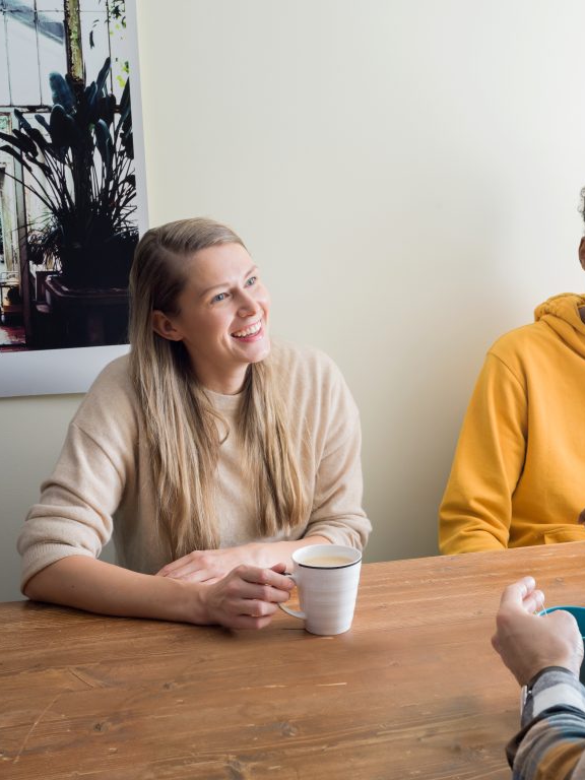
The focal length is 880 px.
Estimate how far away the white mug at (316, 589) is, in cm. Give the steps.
Opposite edges: (320, 544), (320, 636)
Actual size ≈ 12.4 cm
Apparent size = 636 − 544 = 92 px
Depth = focal length × actual size ÷ apparent size = 880 × 12.4 ÷ 92 = 118.6 cm
